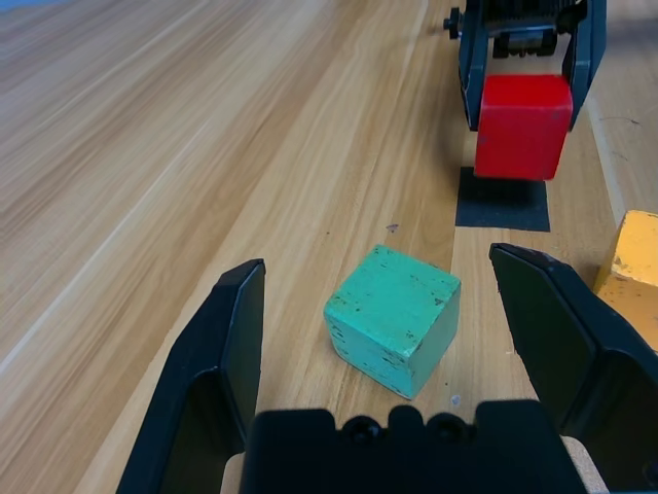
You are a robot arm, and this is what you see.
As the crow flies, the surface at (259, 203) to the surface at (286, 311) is 9.3 centimetres.
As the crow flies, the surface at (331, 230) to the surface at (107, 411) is 15.1 centimetres.
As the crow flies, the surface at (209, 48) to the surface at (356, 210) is 34.2 centimetres.
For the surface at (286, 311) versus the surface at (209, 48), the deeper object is the surface at (209, 48).
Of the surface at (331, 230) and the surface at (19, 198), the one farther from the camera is the surface at (19, 198).
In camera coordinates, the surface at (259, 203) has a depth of 27.9 centimetres.
